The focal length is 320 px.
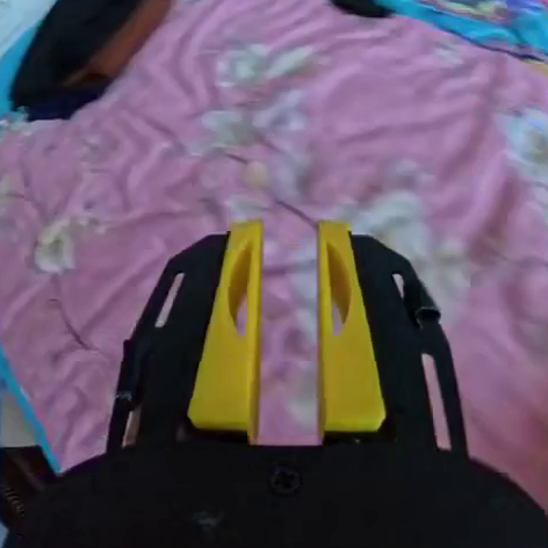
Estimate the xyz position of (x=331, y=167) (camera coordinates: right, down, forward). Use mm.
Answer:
(69, -127, 374)

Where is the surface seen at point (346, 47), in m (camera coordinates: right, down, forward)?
(0.109, -0.340, 0.408)

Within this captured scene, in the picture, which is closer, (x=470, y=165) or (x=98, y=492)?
(x=98, y=492)

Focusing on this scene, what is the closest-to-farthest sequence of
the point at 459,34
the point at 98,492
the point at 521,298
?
the point at 98,492 → the point at 521,298 → the point at 459,34

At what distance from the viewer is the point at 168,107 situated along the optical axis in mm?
460

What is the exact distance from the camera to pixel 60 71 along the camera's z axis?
461 mm

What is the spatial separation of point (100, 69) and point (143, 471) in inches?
25.34

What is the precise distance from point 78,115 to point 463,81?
0.677 metres

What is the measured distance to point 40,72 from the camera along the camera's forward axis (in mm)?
458

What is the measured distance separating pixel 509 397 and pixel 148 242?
0.453m

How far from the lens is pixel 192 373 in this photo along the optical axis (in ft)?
0.237

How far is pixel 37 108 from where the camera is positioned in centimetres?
54.5

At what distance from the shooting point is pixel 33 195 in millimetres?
486

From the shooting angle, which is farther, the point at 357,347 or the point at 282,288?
the point at 282,288

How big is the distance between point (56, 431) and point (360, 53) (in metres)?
0.698

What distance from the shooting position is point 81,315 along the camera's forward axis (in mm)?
402

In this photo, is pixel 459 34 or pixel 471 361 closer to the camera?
pixel 471 361

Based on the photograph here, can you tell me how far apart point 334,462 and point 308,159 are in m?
0.377

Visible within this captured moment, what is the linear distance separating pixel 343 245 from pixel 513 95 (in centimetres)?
44.3

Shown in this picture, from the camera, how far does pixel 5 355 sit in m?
0.427

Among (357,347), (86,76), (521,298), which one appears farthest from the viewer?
(86,76)

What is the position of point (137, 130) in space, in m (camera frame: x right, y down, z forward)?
(-0.222, -0.222, 0.463)

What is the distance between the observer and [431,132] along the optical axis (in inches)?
13.61
